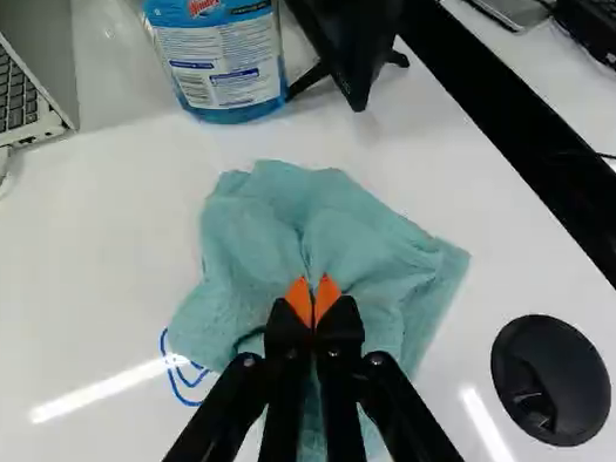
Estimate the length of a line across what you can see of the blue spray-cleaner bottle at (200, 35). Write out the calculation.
True size ≈ 10.0 cm
Edge pixels: (154, 41), (279, 27)
Apparent size = √((279 - 154)² + (41 - 27)²) = 126 px
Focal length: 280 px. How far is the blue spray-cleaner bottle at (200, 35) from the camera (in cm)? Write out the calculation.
Depth = focal length · true size / apparent size = 280 · 10.0 / 126 = 22.2 cm
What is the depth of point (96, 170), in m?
0.271
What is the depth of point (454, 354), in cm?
20.9
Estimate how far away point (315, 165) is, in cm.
27.6
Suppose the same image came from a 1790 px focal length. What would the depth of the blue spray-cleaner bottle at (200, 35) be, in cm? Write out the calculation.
Depth = focal length · true size / apparent size = 1790 · 10.0 / 126 = 142.1 cm
